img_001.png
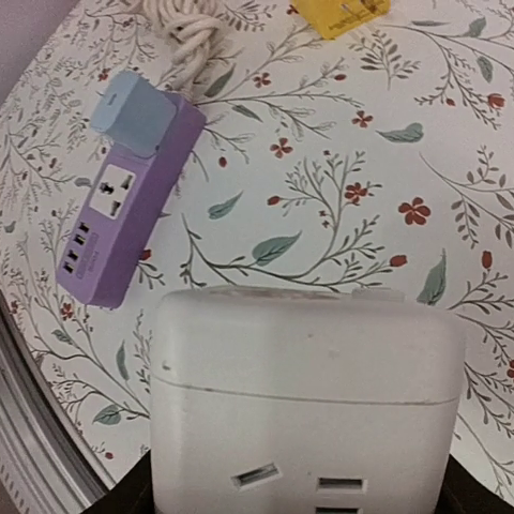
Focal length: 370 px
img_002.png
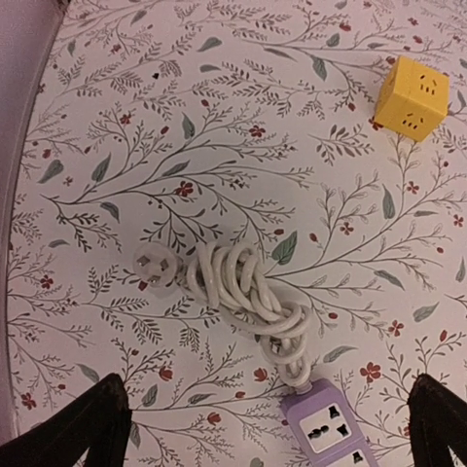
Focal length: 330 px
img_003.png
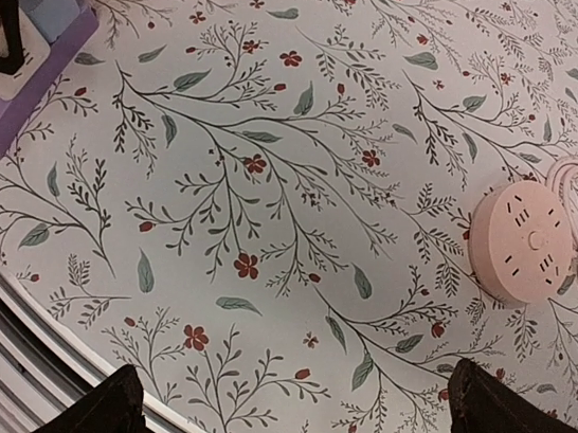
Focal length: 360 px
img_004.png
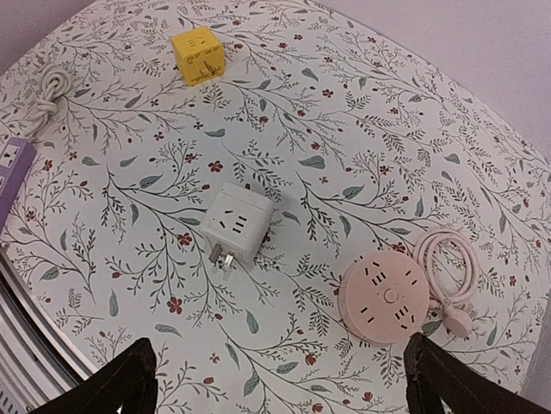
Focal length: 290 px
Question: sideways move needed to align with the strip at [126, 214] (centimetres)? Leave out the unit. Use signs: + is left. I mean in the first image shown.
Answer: 10.6

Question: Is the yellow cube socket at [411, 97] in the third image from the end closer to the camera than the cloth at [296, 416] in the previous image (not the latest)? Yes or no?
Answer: no

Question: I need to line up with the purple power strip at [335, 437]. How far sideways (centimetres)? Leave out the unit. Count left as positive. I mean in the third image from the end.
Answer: -5.3

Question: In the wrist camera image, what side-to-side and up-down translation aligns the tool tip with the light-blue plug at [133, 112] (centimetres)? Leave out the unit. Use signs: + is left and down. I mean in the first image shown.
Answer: (9.3, -8.3)

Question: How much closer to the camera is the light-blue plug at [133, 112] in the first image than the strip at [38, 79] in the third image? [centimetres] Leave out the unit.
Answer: 4.9

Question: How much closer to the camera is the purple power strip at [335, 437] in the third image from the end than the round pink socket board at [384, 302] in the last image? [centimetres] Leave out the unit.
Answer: 5.3

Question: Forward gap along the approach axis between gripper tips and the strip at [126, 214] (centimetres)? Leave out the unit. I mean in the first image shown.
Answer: 14.9

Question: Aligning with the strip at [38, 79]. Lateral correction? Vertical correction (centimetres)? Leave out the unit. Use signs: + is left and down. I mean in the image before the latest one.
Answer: (21.4, -8.0)

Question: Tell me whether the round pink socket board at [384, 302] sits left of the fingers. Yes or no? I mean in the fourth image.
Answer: no

